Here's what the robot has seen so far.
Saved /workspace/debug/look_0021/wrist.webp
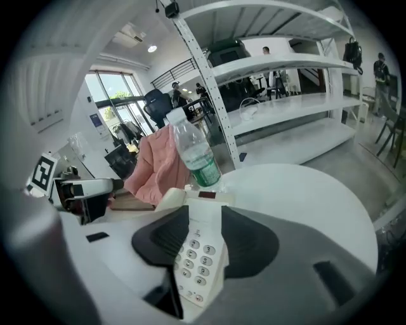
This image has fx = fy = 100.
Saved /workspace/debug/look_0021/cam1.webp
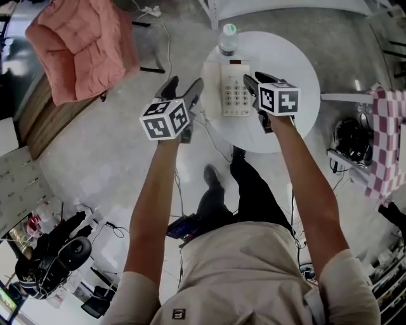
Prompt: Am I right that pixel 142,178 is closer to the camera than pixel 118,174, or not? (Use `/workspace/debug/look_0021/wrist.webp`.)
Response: yes

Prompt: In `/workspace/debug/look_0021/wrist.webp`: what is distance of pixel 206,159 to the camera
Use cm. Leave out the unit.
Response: 18.6

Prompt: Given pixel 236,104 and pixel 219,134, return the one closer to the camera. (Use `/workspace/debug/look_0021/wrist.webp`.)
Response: pixel 236,104

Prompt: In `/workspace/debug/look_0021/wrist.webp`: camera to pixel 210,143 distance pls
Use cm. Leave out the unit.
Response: 145.8

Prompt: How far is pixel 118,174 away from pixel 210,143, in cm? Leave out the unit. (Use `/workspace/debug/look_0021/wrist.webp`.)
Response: 265.9

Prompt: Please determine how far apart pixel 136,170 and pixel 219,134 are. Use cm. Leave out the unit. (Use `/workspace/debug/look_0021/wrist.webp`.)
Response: 137.6

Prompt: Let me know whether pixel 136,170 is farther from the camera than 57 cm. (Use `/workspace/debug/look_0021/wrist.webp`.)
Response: yes

